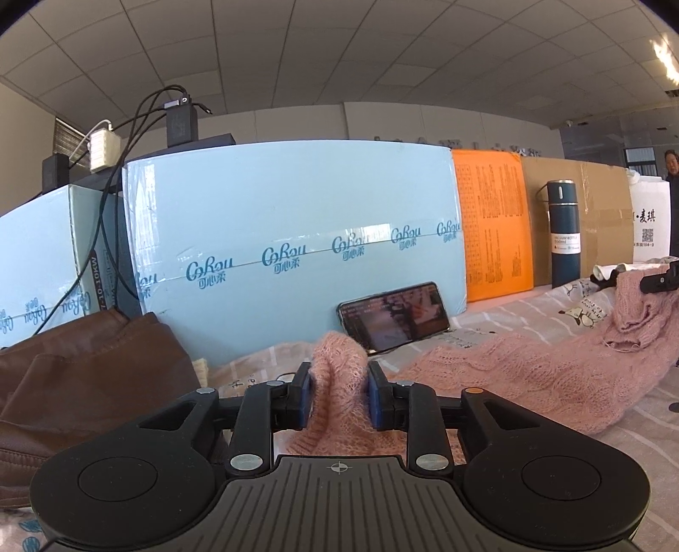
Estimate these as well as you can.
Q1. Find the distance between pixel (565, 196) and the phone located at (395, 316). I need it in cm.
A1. 42.2 cm

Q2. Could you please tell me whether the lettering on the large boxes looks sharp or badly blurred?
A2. Fairly sharp

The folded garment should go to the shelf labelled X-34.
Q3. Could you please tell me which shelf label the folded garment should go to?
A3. The folded garment should go to shelf X-34.

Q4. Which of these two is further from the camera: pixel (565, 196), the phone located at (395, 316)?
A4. Pixel (565, 196)

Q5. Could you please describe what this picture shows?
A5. A black gripper holds a knitted garment over a patterned cloth, with a phone, a brown leather-like item, a dark bottle and several boxes behind it.

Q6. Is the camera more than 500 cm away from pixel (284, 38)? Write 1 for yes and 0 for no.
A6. 0

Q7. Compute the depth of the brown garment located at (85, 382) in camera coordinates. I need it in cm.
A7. 19.8 cm

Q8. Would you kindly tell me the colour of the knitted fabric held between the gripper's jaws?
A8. Pink

